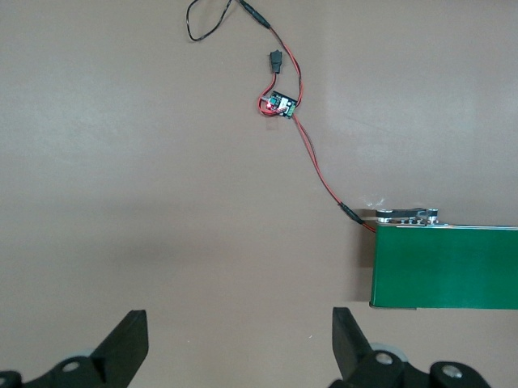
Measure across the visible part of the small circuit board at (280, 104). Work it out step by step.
Physical size ≈ 5.0 cm
Edges: (269, 99), (294, 110)
Apparent size = √((294 − 269)² + (110 − 99)²) = 27 px
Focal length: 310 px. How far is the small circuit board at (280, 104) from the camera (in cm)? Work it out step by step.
Depth = focal length × physical size / apparent size = 310 × 5.0 / 27 = 57.4 cm
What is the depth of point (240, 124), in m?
0.586
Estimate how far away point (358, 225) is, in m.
0.614
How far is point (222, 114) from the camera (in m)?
0.583
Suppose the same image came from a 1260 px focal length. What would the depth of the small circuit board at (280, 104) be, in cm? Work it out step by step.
Depth = focal length × physical size / apparent size = 1260 × 5.0 / 27 = 233.3 cm
